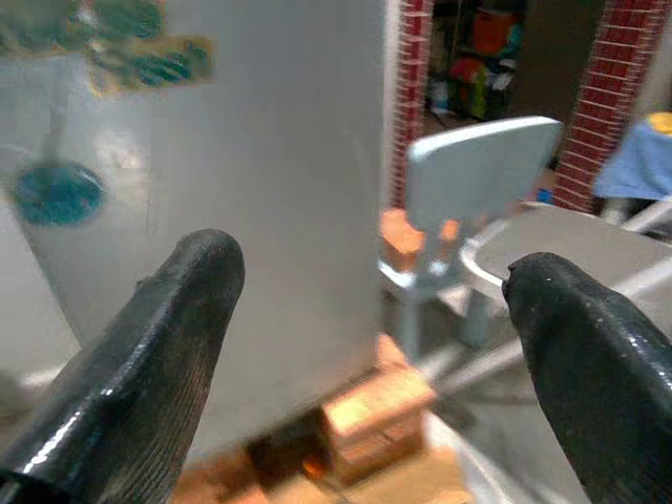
**Question:** More than 160cm between the camera and pixel column 358, row 381? Return a boolean.
**Answer:** false

**Question:** Which sits further from the lens, pixel column 124, row 279 or pixel column 628, row 374? Tell me briefly.
**Answer:** That's pixel column 124, row 279.

**Question:** How far back is pixel column 275, row 212 relative to pixel column 239, row 49, as seen by the camera? Tell me briefly.
**Answer:** by 11.4cm

**Question:** how far apart pixel column 239, row 49 and pixel column 628, row 374
Tell me briefly.
**Answer:** They're about 44.3cm apart.

**Question:** From this vantage point, how far off is pixel column 195, row 268? Tell me briefly.
**Answer:** Roughly 8.0cm.

